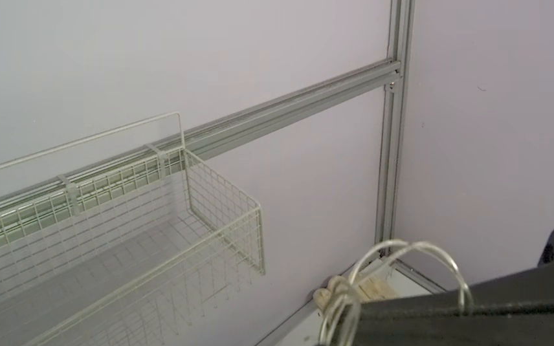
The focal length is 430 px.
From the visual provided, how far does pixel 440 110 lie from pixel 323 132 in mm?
221

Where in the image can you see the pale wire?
(341, 325)

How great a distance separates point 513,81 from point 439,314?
0.618 m

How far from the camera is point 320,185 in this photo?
30.03 inches

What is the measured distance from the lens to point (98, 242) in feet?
1.740

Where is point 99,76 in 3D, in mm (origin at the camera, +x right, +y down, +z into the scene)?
(-171, -92, 454)

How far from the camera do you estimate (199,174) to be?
56.8 cm

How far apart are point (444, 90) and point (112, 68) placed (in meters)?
0.531

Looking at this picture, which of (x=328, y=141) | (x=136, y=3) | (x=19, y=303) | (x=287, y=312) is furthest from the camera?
(x=287, y=312)

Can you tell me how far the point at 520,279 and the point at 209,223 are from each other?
0.471 m

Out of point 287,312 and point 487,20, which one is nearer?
point 487,20

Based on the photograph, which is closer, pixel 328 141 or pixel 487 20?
pixel 487 20

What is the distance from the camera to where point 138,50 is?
1.535 ft

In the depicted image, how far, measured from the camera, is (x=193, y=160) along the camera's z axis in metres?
0.538

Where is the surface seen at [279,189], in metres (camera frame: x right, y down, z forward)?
(0.009, 0.020, 0.696)

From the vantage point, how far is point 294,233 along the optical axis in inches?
29.99

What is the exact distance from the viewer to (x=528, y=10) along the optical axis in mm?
566

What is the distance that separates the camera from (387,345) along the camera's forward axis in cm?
12.3
